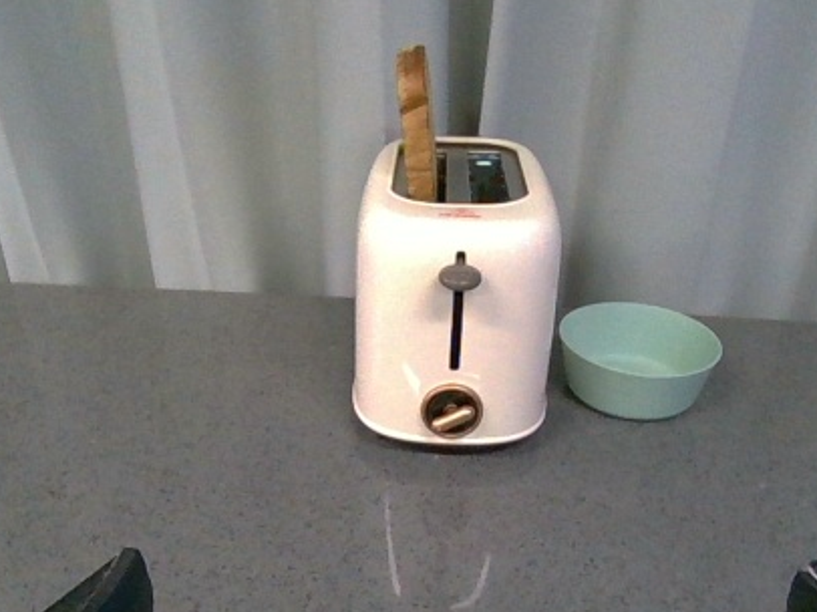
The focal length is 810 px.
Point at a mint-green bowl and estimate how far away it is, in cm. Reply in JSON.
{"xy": [655, 381], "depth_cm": 56.1}
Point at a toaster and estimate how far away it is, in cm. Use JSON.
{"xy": [457, 270], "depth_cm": 45.7}
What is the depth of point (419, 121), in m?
0.51
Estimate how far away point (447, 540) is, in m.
0.48
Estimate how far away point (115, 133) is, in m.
0.72
